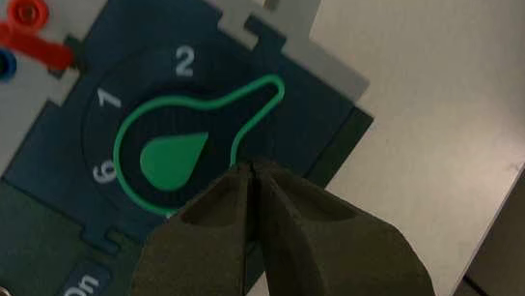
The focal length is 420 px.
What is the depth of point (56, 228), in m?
0.17
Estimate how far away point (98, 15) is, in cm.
15.0
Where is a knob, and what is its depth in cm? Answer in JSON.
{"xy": [186, 149], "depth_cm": 14.2}
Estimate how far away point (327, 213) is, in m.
0.09
